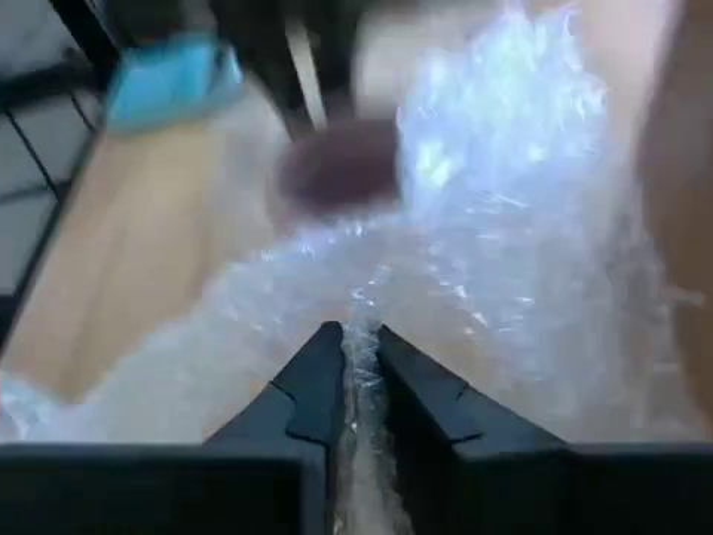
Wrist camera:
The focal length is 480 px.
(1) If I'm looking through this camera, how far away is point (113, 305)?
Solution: 30.1 centimetres
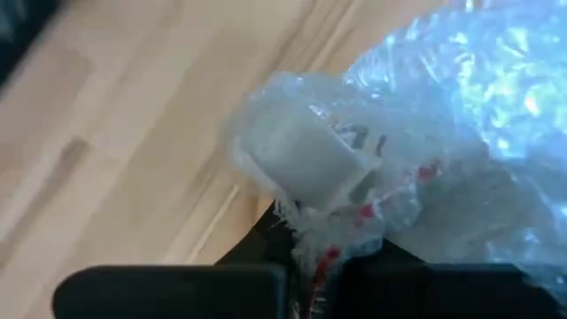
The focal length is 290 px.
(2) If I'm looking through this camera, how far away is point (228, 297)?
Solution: 3.4 centimetres
